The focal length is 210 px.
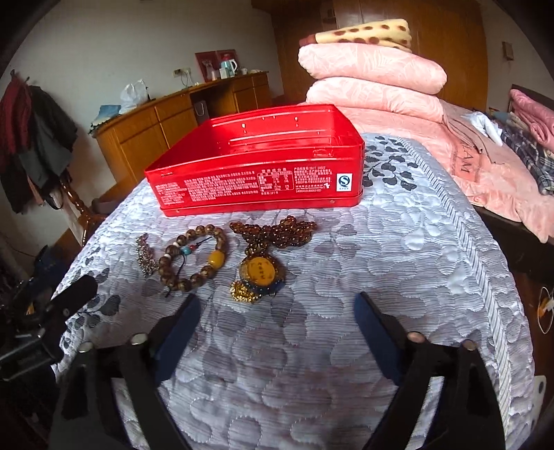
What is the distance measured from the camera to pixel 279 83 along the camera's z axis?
3328mm

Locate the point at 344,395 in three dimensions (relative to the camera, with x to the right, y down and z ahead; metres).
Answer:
(0.039, 0.093, 0.094)

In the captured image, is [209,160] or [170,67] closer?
[209,160]

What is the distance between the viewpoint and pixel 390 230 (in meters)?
0.182

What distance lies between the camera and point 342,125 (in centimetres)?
26.4

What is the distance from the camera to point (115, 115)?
1090 mm

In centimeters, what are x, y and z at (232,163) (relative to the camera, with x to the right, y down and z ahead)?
(-4.3, -7.0, 19.2)

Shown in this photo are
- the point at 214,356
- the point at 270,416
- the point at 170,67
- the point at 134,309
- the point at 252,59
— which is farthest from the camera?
the point at 252,59

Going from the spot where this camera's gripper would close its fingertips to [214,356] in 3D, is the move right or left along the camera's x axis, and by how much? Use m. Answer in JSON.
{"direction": "left", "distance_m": 0.044}

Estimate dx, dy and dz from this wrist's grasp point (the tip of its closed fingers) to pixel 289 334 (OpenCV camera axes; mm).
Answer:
(7, 29, 2)

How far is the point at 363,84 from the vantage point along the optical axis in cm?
67.2

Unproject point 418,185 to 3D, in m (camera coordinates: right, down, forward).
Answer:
(0.184, -0.066, 0.227)

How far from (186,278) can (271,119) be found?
0.323 metres

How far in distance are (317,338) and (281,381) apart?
0.037 m

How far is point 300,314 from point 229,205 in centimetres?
14.3

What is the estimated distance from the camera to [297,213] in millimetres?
219

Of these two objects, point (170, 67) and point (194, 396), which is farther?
point (170, 67)

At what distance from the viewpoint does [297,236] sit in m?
0.186

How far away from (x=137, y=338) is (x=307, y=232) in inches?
6.12

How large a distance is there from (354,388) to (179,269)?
17.3 centimetres

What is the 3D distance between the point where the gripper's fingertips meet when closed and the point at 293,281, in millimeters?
34

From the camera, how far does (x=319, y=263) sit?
169 millimetres

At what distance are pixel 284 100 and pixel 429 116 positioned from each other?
3.667m

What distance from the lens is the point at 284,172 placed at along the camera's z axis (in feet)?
0.638

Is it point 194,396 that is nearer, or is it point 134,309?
point 194,396

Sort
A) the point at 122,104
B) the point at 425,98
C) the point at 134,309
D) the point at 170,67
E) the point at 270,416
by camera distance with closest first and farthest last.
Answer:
the point at 270,416 < the point at 134,309 < the point at 425,98 < the point at 122,104 < the point at 170,67

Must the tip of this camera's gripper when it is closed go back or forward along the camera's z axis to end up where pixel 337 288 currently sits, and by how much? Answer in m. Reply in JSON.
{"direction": "forward", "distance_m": 0.020}
